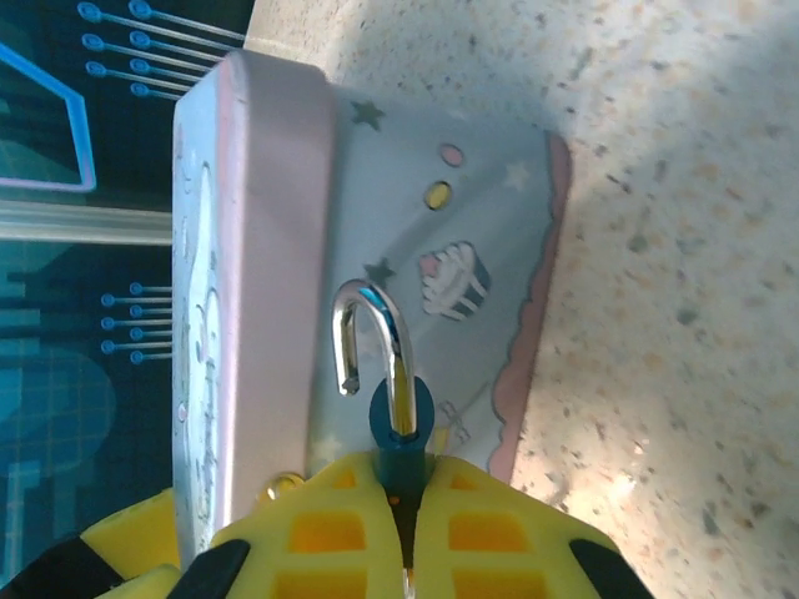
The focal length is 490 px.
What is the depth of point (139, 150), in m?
0.62
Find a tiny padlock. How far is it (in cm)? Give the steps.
Pixel: (401, 408)
Opposite edges: (371, 427), (434, 405)
Size in the image = sqrt((434 - 371)^2 + (427 - 405)^2) = 67 px
Physical size ≈ 1.1 cm
Depth = focal length * physical size / size in the image = 490 * 1.1 / 67 = 8.0 cm
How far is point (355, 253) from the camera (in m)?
0.10
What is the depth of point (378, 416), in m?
0.08
